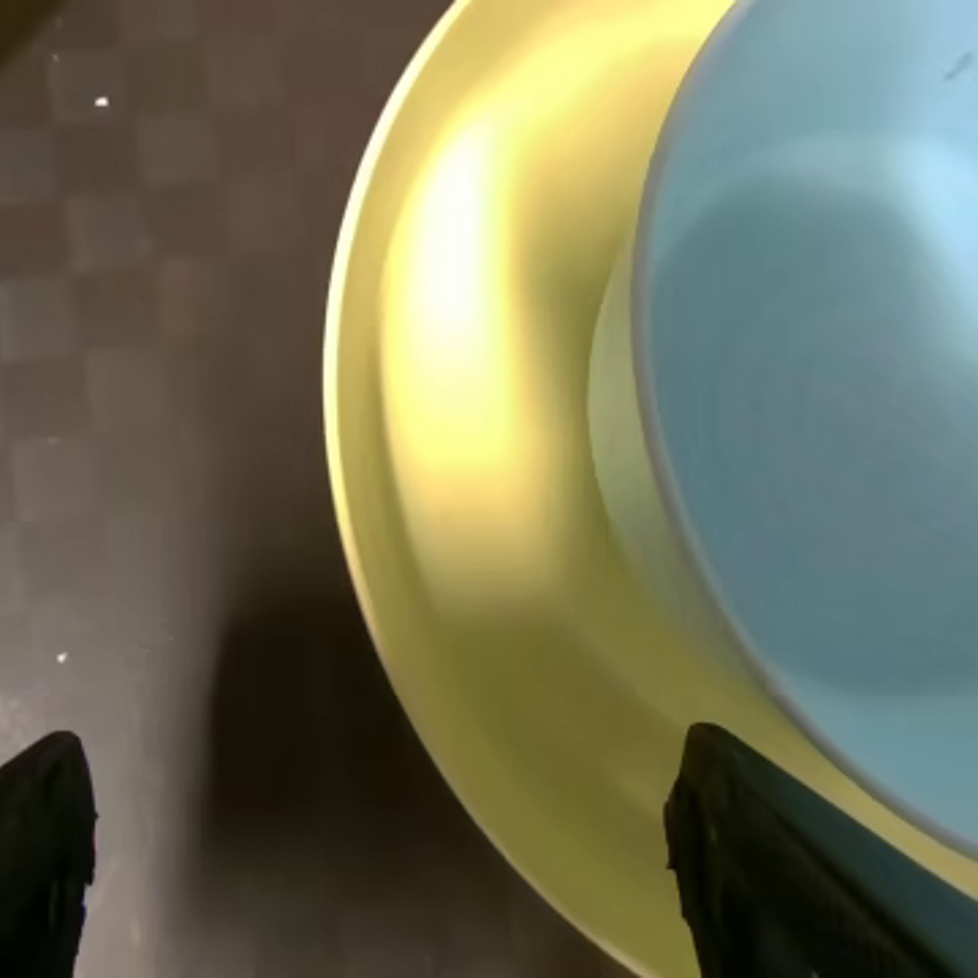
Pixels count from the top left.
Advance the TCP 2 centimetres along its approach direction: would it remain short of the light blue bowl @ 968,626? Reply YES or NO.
YES
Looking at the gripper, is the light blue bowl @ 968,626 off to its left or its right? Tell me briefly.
Right, I think.
